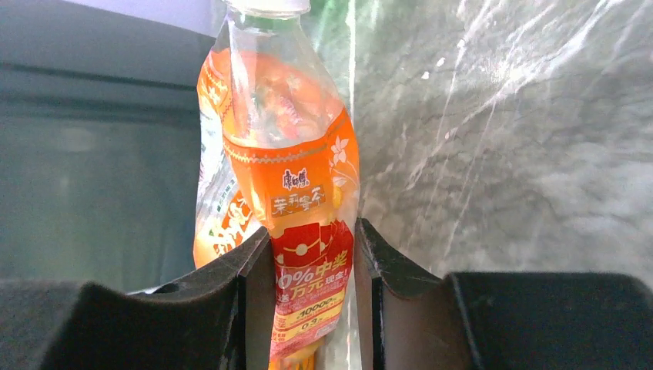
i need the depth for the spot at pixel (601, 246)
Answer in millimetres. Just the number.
109
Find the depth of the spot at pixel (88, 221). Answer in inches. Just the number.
10.8
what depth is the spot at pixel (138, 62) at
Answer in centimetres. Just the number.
28.9
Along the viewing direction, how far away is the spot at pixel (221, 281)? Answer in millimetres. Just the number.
76
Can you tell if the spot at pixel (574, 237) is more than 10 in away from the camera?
No.
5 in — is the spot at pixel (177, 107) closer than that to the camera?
No.
